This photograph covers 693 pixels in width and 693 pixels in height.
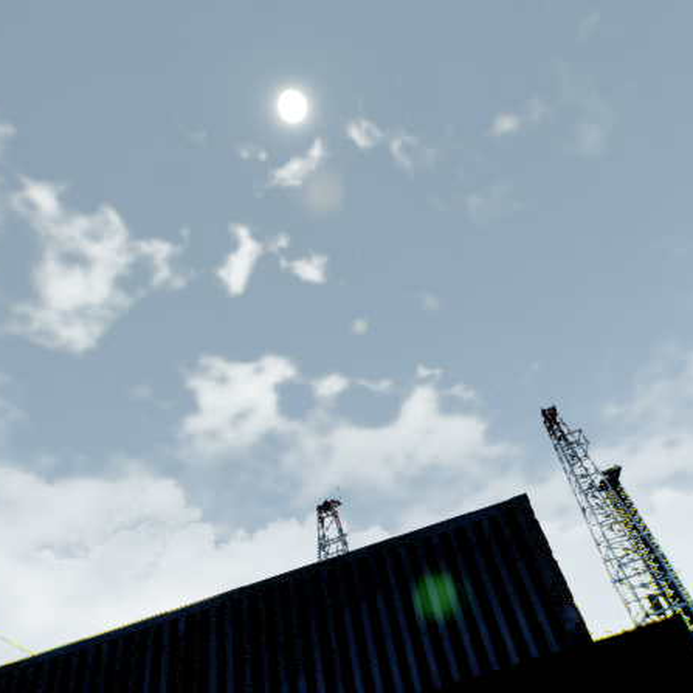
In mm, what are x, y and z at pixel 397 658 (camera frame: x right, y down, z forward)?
(817, 4921, 7134)

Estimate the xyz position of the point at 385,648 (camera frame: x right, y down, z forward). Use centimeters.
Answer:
(64, 486, 727)

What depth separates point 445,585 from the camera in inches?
300

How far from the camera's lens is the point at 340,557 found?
8481 millimetres

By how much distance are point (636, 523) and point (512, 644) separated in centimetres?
5063

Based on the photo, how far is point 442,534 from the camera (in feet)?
26.9

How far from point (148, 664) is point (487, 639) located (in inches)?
229

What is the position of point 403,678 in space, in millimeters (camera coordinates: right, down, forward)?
(891, 5111, 6937)

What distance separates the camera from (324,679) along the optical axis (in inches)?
286

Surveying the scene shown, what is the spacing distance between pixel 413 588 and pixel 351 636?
1.24m

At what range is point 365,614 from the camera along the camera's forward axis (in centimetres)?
771

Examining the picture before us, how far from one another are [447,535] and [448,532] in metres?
0.06

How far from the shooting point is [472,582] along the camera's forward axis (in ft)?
24.7

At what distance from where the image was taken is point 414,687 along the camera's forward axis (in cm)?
680

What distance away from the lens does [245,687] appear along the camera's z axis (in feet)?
24.7

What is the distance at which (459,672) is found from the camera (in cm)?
675
